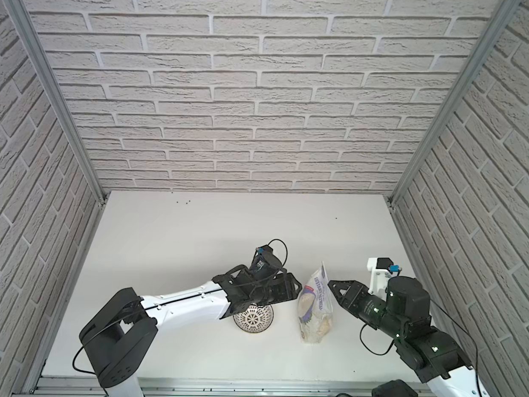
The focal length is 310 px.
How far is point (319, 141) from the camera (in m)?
1.069
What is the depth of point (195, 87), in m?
0.919
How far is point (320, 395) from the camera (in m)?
0.809
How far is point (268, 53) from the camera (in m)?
0.849
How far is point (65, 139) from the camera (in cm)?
101.8
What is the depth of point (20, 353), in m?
0.802
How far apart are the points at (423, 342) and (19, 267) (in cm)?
91.6
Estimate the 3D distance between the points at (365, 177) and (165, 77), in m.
0.800
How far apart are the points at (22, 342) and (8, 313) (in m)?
0.108
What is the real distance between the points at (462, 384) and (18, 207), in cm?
99.9
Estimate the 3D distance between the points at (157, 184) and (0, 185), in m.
0.558
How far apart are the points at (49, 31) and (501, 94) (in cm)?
117.4
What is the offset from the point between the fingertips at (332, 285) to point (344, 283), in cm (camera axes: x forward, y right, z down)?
-4.8, 1.2, -1.4
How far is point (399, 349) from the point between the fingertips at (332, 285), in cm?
22.0
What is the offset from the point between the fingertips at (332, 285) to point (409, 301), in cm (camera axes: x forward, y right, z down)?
-21.3, 6.6, -1.2
